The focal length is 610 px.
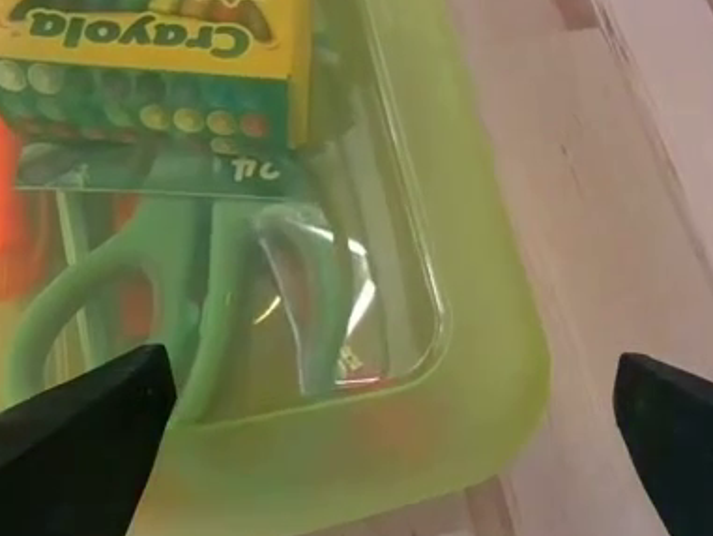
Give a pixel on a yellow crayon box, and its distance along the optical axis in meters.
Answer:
(150,29), 0.129 meters

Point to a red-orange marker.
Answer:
(2, 216)

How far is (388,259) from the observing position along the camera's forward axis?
0.171m

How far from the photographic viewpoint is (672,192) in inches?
7.26

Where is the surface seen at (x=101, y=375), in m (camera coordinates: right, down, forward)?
(-0.039, 0.016, 0.091)

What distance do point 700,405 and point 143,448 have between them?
0.273ft

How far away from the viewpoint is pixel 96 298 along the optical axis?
0.147 metres

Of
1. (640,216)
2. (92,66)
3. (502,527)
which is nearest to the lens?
(92,66)

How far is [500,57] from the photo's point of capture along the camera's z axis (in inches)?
7.69

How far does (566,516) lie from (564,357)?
0.134 ft

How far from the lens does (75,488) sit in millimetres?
75

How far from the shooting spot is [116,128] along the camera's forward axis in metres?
0.138

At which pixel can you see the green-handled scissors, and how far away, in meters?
(186,300), 0.148 meters

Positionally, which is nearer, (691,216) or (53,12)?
(53,12)

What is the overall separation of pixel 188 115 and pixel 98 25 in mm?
26

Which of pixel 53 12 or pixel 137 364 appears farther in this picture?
pixel 53 12

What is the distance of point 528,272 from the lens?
0.567ft

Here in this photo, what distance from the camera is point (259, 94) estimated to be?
0.132 m

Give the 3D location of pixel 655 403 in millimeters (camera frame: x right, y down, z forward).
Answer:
(47, 21, 95)

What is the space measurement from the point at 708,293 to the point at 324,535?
12.7cm
